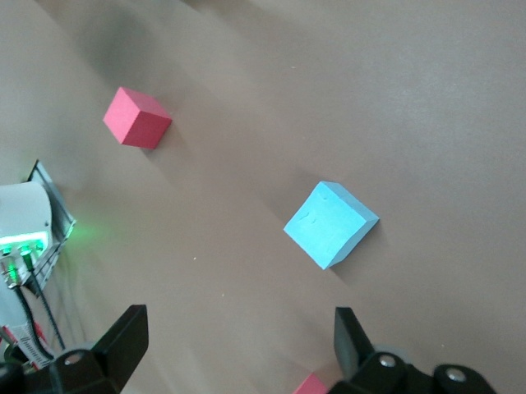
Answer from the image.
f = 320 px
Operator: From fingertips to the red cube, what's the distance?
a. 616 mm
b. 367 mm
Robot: b. 367 mm
